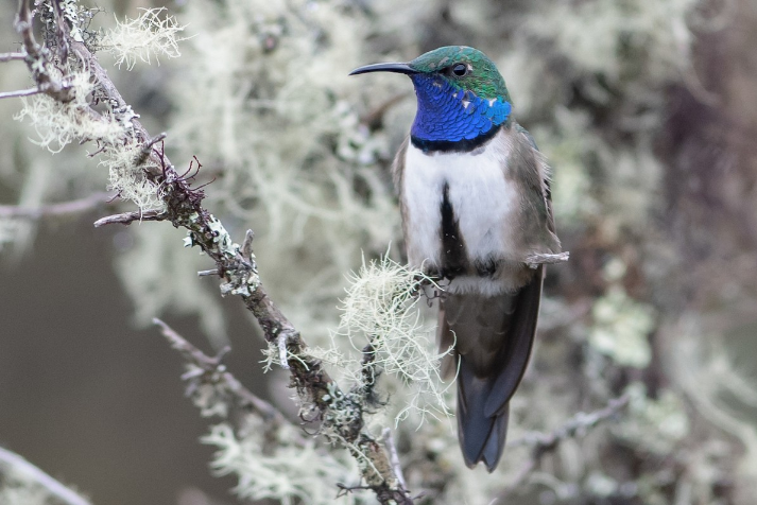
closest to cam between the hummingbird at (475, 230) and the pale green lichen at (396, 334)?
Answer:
The pale green lichen.
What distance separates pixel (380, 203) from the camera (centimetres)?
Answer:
38.8 cm.
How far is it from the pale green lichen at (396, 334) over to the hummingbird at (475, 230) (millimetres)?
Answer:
77 mm.
